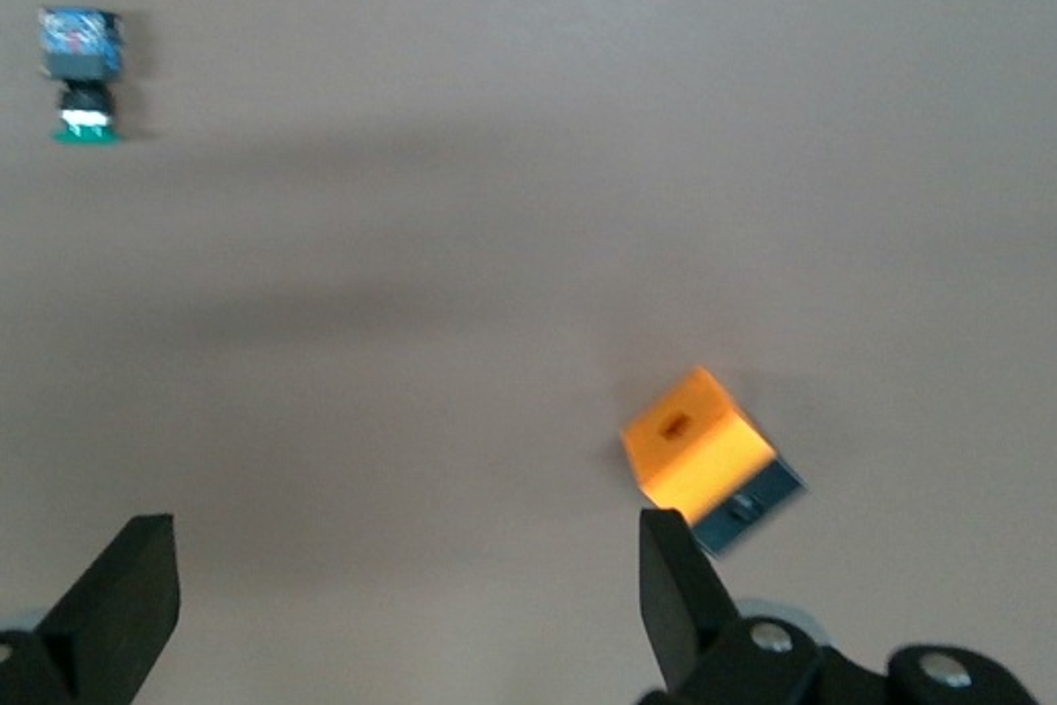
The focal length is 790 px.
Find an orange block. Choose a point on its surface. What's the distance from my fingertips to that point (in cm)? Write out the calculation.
Where the fingertips would meet: pixel (409, 524), depth ~ 16.4 cm
Orange block: pixel (693, 449), depth ~ 45.7 cm
Forward = object depth - fingertip depth = 45.7 - 16.4 = 29.3 cm
Right of the fingertips ~ 14.6 cm
Down from the fingertips ~ 6.3 cm
Straight-line distance = sqrt(forward**2 + right**2 + down**2) = sqrt(29.3**2 + 14.6**2 + 6.3**2) = 33.3 cm
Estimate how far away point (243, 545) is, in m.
0.557
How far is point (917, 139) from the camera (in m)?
0.481
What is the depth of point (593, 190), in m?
0.493
